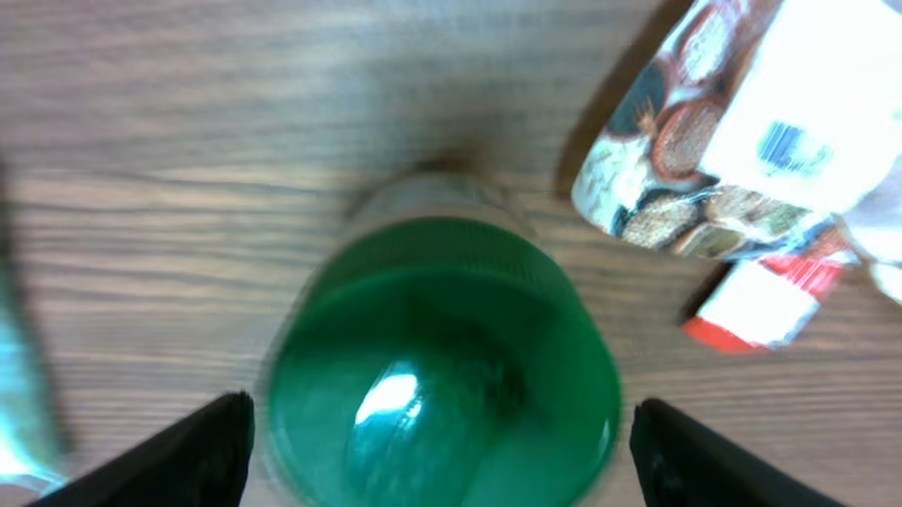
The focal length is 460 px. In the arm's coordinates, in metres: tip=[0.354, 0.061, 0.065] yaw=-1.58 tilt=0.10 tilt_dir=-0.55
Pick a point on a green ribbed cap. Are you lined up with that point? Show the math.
Green ribbed cap: pixel (443, 389)
Where the gripper would land: (446, 418)
Gap right in the picture ≈ -0.001 m
Gap up in the picture ≈ 0.018 m
Picture right, in the arm's axes = (cos(yaw), sin(yaw)) = (cos(-1.58), sin(-1.58)) = (-0.009, -1.000)
Picture up, in the arm's axes = (-sin(yaw), cos(yaw)) = (1.000, -0.009)
Move = gap right × picture right + gap up × picture up = -0.001 × (-0.009, -1.000) + 0.018 × (1.000, -0.009) = (0.018, 0.001) m
New position = tip + move = (0.354, 0.061) + (0.018, 0.001) = (0.372, 0.062) m
Distance to move = √(0.018² + 0.001²) = 0.018 m
Lined up (within 0.02 m)? 0.018 < 0.02, so yes
